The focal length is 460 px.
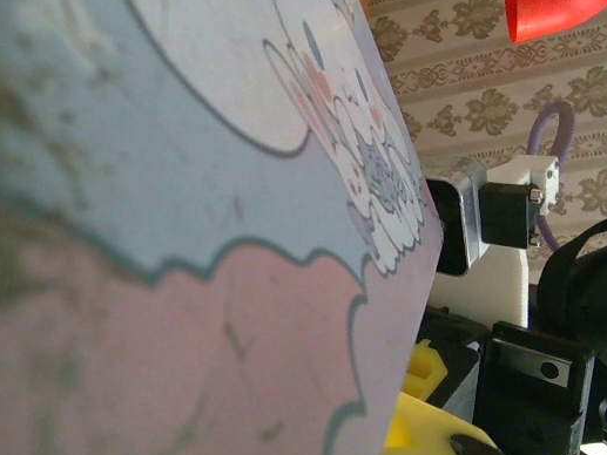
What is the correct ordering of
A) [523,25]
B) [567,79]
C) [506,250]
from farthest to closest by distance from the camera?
[567,79]
[523,25]
[506,250]

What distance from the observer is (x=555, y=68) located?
644 millimetres

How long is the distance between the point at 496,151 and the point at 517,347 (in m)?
0.572

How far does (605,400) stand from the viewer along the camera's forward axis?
234 millimetres

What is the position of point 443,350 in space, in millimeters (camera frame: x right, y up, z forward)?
(50, -44, 168)

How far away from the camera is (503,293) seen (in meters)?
0.188

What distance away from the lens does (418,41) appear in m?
0.690

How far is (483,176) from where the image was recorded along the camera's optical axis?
172mm

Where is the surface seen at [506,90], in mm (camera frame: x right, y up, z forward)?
(293, 198, 667)

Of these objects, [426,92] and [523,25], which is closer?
[523,25]

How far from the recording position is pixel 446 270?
7.16 inches

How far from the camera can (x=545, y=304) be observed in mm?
233

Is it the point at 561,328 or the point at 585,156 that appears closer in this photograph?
the point at 561,328

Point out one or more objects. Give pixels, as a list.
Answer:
- pastel tin (139, 171)

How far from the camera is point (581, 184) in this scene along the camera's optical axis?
66.3cm

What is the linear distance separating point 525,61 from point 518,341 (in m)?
0.597

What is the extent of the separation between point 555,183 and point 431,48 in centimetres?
56.7

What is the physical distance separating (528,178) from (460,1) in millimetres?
591
